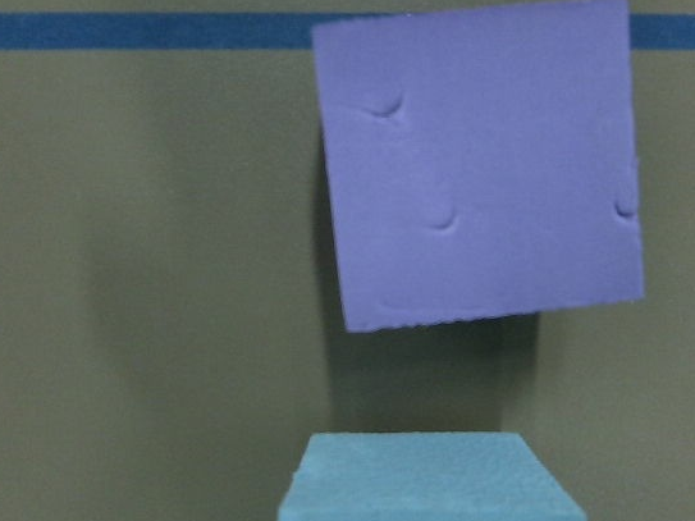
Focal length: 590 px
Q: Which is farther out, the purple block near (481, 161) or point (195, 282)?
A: point (195, 282)
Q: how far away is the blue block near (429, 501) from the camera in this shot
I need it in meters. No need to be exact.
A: around 0.11 m
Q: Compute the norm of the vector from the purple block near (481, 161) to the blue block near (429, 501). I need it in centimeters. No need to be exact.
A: around 7 cm
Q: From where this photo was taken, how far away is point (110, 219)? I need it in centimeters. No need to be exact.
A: around 18 cm
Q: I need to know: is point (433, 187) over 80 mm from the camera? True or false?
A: true
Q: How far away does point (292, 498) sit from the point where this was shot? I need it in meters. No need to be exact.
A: around 0.12 m
